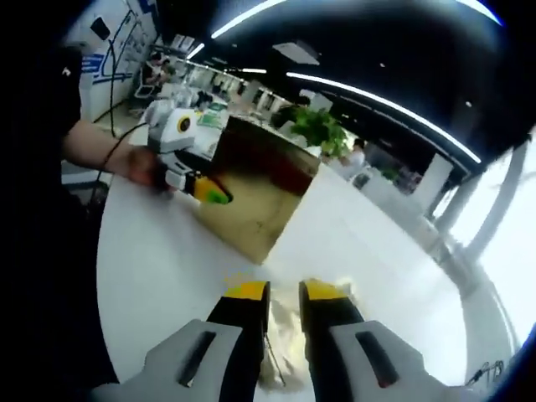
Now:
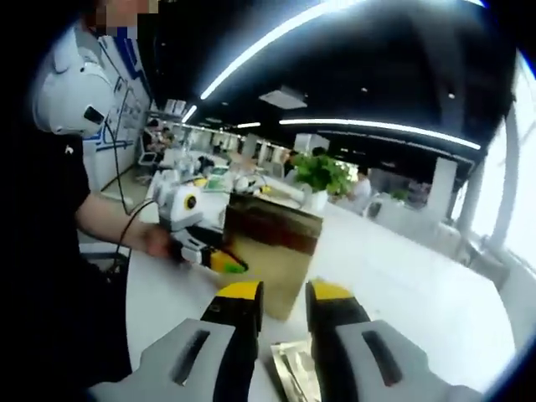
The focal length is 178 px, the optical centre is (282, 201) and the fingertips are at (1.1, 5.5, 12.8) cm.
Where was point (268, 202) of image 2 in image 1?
[266, 131]
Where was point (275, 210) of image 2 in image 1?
[273, 141]
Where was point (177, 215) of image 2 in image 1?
[168, 136]
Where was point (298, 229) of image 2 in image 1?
[294, 164]
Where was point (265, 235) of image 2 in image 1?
[257, 165]
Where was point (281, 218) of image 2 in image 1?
[278, 150]
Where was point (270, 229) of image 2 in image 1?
[265, 159]
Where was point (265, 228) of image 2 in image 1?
[260, 158]
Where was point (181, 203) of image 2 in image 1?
[174, 124]
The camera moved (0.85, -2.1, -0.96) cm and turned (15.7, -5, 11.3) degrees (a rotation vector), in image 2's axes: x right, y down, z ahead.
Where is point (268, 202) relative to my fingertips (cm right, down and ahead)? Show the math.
Match in image 1: (266, 131)
Lens distortion: too large to triangulate
Estimated depth ≈ 21.5 cm
Right of the camera = (x - centre x) × depth / focal length = (268 - 282) × 21.5 / 178 = -1.7 cm
Down from the camera = (y - centre y) × depth / focal length = (202 - 201) × 21.5 / 178 = 0.1 cm
Offset = (right, down, depth) - fingertips = (-1.7, 0.1, 21.5) - (1.1, 5.5, 12.8) = (-2.8, -5.4, 8.7) cm
Would the fingertips close on that exact spot? no
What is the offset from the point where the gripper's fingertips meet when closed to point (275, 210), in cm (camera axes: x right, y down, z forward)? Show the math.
Match in image 1: (273, 141)
Lens distortion: too large to triangulate
Estimated depth ≈ 20.8 cm
Right of the camera = (x - centre x) × depth / focal length = (275 - 282) × 20.8 / 178 = -0.8 cm
Down from the camera = (y - centre y) × depth / focal length = (210 - 201) × 20.8 / 178 = 1.1 cm
Offset = (right, down, depth) - fingertips = (-0.8, 1.1, 20.8) - (1.1, 5.5, 12.8) = (-1.9, -4.4, 8.0) cm
Would the fingertips close on that exact spot? no
